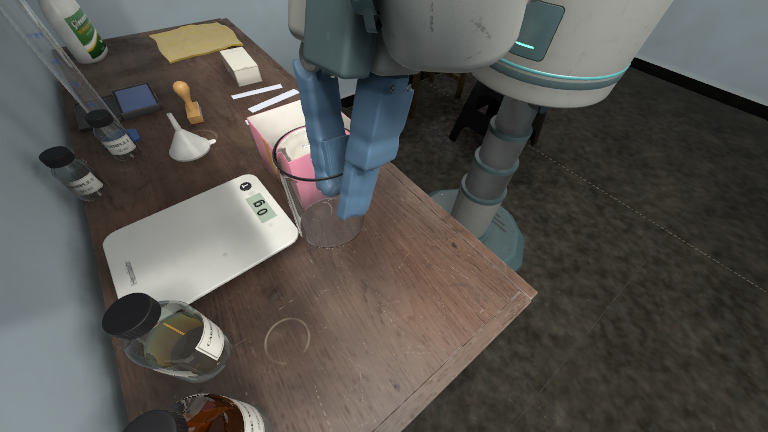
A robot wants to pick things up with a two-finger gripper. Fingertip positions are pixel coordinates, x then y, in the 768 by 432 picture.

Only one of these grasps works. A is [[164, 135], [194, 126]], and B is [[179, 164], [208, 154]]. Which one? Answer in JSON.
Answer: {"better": "A", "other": "misses"}

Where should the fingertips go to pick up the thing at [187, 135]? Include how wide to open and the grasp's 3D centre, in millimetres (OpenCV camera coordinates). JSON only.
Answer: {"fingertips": [[168, 135], [191, 128]], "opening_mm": 36, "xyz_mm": [-356, -147, 504]}

